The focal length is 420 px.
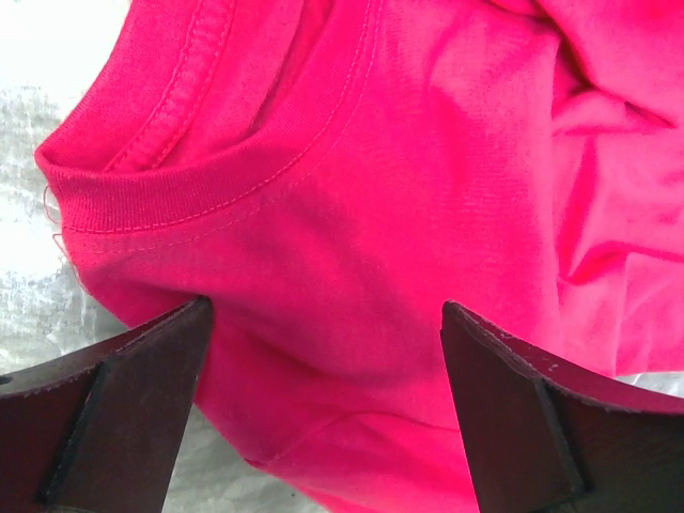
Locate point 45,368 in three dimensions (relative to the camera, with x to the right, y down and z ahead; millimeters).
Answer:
(-61, 23, 86)

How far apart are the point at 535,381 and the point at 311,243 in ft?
0.299

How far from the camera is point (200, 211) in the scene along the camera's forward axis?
13.4 centimetres

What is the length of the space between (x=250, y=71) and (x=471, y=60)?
0.272 ft

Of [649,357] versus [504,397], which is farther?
[649,357]

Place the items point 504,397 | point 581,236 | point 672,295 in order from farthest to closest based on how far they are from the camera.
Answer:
point 672,295 > point 581,236 > point 504,397

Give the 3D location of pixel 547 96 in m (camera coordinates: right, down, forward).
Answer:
(0.083, -0.065, 0.165)

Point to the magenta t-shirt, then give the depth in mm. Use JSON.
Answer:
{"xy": [428, 214], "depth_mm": 163}

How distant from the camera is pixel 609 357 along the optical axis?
0.232 metres

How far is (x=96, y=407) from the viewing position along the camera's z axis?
8.2cm

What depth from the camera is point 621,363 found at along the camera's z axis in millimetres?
258

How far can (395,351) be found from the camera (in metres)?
0.168

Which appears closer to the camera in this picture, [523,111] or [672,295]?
[523,111]

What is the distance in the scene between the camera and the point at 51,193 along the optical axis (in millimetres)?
126

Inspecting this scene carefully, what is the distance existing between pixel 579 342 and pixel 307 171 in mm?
178

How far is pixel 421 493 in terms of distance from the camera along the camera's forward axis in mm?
191

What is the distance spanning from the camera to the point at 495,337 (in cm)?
10.6

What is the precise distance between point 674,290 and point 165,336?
284mm
